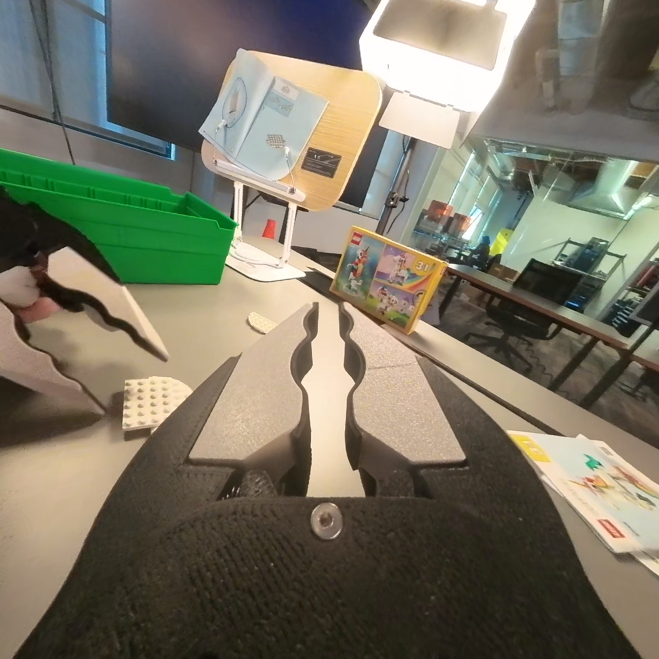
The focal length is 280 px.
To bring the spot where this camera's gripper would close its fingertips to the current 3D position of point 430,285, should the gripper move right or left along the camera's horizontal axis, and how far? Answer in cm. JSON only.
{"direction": "right", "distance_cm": 17.4}

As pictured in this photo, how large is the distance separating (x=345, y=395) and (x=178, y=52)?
153.0 cm

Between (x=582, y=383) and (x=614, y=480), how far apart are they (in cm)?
342.5

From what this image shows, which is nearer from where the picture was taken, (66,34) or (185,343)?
(185,343)

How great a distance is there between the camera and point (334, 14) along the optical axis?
1406 mm

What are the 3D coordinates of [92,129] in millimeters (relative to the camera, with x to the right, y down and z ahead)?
(-1757, -1478, 2047)

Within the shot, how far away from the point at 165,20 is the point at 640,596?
70.00 inches

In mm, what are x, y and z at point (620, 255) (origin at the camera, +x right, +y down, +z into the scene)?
(4707, -1195, 4468)

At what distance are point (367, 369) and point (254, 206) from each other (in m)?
3.248

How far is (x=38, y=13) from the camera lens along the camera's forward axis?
1.666 meters

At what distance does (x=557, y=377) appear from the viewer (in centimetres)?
211.6

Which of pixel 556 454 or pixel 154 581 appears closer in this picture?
pixel 154 581

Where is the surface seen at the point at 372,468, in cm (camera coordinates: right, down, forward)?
(1.1, 3.6, 7.2)

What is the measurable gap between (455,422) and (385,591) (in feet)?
0.140

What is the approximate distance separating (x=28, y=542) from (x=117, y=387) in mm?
108

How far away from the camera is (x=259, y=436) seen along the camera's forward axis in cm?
6.9

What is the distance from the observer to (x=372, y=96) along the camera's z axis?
1.515 feet

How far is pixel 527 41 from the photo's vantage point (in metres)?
3.126

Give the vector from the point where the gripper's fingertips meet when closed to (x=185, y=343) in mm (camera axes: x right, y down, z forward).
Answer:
(-153, 29, 141)

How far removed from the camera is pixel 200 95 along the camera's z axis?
47.25 inches

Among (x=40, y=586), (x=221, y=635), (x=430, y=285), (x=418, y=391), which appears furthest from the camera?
(x=430, y=285)

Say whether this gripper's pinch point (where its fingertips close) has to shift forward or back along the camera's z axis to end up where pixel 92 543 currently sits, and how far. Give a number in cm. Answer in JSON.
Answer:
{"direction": "back", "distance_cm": 10.2}

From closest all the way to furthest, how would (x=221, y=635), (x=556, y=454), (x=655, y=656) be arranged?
1. (x=221, y=635)
2. (x=655, y=656)
3. (x=556, y=454)

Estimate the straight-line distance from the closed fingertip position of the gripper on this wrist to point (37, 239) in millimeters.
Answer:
202

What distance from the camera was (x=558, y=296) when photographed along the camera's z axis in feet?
8.417

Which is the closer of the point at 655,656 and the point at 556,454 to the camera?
the point at 655,656

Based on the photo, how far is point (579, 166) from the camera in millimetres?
4575
